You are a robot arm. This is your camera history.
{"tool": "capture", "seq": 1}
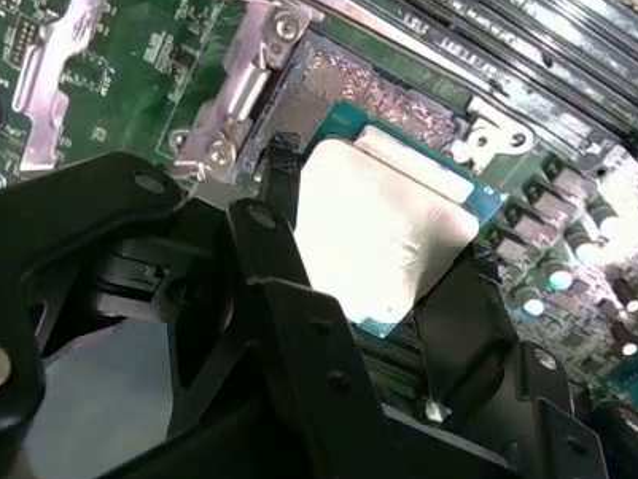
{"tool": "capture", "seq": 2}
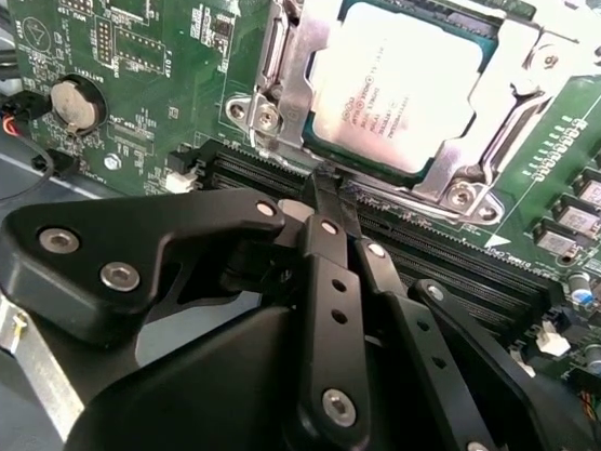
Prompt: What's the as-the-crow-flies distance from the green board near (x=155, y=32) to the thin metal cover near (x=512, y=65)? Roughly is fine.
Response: ~11 centimetres

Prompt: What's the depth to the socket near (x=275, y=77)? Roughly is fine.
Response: ~14 centimetres

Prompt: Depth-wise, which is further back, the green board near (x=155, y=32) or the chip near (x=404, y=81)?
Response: The green board

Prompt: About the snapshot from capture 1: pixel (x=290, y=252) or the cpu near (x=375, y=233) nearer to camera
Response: Pixel (x=290, y=252)

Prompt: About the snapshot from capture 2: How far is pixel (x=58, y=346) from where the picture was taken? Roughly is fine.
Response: ~7 centimetres

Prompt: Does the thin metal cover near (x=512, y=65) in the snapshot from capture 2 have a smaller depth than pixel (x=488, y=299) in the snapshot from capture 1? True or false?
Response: True

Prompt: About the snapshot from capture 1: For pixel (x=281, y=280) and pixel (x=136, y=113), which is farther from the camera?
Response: Pixel (x=136, y=113)

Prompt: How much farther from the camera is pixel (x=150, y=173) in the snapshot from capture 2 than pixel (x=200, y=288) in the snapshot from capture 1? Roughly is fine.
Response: 8 centimetres

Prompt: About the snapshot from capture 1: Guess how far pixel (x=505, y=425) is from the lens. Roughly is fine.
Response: ~10 centimetres

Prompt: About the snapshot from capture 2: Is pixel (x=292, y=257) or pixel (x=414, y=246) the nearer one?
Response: Pixel (x=292, y=257)

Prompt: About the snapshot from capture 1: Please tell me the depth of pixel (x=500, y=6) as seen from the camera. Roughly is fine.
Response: ~18 centimetres

